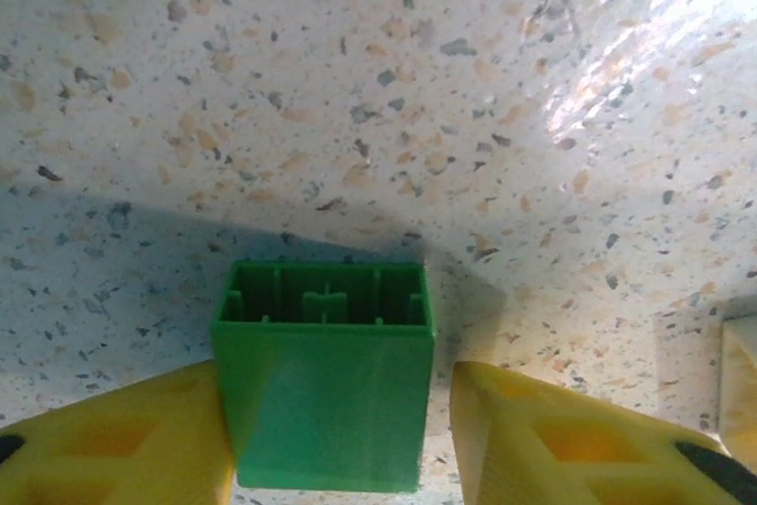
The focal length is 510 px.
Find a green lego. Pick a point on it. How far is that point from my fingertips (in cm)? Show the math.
Where the fingertips would meet: pixel (345, 387), depth ≈ 9.3 cm
Green lego: pixel (326, 346), depth ≈ 7.2 cm
Forward = object depth - fingertip depth = 7.2 - 9.3 = -2.1 cm
Right of the fingertips ≈ -0.3 cm
Down from the fingertips ≈ -1.4 cm
Distance = √(forward² + right² + down²) = √((-2.1)² + (-0.3)² + (-1.4)²) = 2.5 cm
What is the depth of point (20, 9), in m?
0.07
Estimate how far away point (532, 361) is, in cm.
9.2
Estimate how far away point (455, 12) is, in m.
0.06
